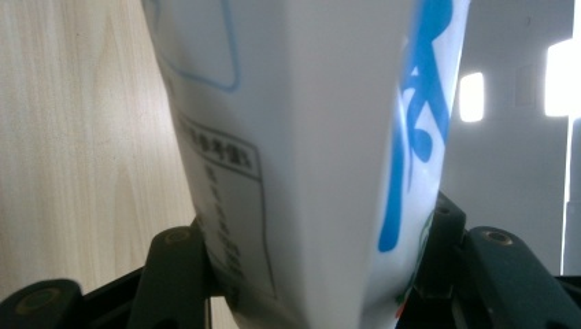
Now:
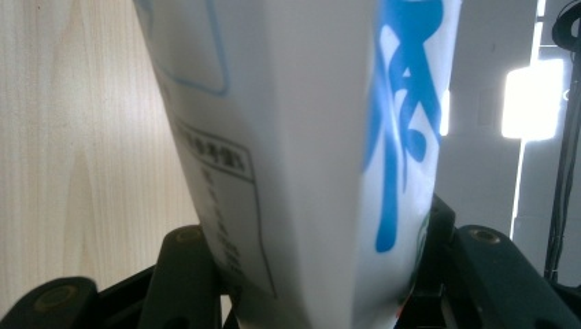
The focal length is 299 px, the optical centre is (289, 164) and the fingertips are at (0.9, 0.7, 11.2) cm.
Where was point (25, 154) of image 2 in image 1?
[75, 171]
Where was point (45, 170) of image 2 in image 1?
[93, 185]
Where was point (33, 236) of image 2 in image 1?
[87, 246]
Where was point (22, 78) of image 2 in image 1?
[68, 101]
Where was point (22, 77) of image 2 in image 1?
[68, 100]
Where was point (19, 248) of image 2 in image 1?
[77, 258]
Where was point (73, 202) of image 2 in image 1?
[119, 213]
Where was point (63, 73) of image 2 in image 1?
[102, 93]
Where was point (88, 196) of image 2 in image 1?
[132, 207]
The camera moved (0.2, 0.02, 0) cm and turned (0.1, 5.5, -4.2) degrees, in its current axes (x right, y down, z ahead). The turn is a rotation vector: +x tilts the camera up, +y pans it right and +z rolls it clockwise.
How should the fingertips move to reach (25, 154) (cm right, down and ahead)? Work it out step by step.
In image 1: (75, 171)
Lens distortion: small
Corrected for the turn = (75, 171) rotated by (-0.1, -5.5, 4.2) degrees = (28, 154)
Disparity in x = 28 - 25 = 3 px, too small to triangulate
Estimated depth ≈ 13.4 cm
Right of the camera ≈ -12.0 cm
Down from the camera ≈ -0.5 cm
From the fingertips = (right, down, depth) - fingertips = (-12.0, -0.5, 13.4) - (0.9, 0.7, 11.2) = (-12.9, -1.2, 2.2) cm
Would closing now pinch that exact spot? no
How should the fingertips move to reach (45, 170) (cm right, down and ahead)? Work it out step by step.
In image 1: (93, 185)
Lens distortion: small
Corrected for the turn = (93, 185) rotated by (-0.1, -5.5, 4.2) degrees = (48, 171)
Disparity in x = 48 - 45 = 3 px, too small to triangulate
Estimated depth ≈ 14.5 cm
Right of the camera ≈ -12.0 cm
Down from the camera ≈ 0.3 cm
From the fingertips = (right, down, depth) - fingertips = (-12.0, 0.3, 14.5) - (0.9, 0.7, 11.2) = (-12.9, -0.4, 3.3) cm
Would closing now pinch that exact spot? no
